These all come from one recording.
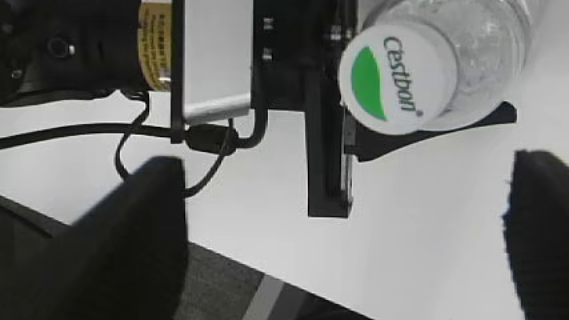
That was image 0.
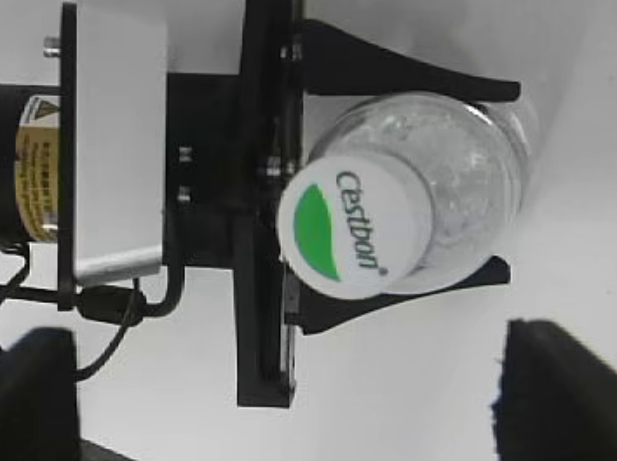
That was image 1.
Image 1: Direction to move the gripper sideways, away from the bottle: left.
